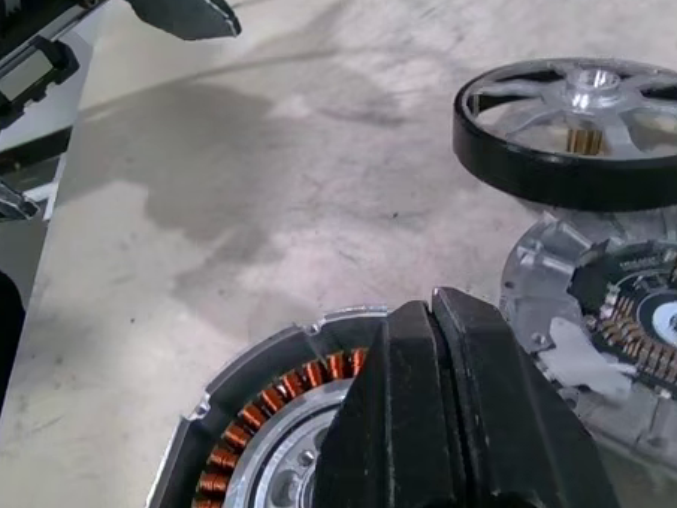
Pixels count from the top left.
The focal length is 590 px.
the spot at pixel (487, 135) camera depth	169 millimetres
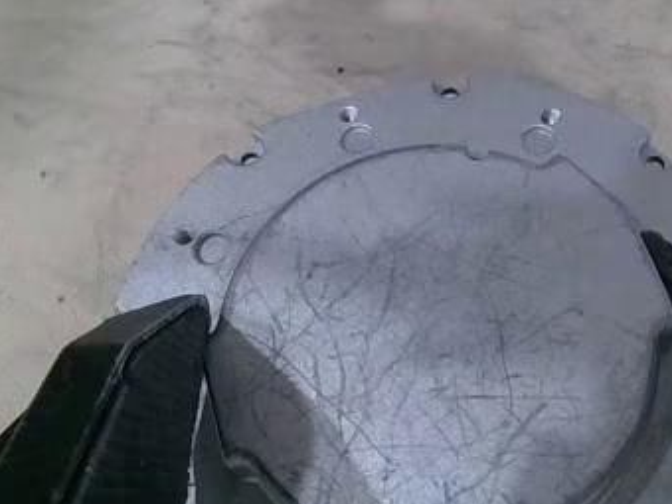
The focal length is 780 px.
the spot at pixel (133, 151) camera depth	166 millimetres
